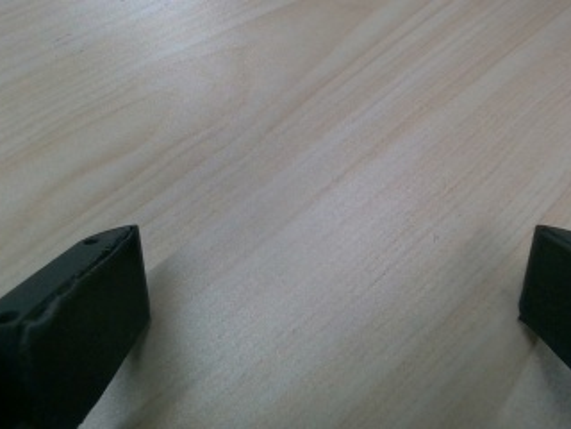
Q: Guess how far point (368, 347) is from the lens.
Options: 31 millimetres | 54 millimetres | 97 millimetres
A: 97 millimetres
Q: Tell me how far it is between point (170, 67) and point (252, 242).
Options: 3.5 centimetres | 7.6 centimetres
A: 7.6 centimetres
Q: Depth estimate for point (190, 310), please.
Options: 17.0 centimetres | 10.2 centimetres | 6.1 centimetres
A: 10.2 centimetres
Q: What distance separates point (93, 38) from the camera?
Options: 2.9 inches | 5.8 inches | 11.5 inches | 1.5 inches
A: 5.8 inches
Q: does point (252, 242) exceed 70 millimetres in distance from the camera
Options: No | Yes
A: Yes
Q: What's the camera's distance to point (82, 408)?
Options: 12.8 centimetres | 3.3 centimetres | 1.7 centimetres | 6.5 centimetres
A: 6.5 centimetres
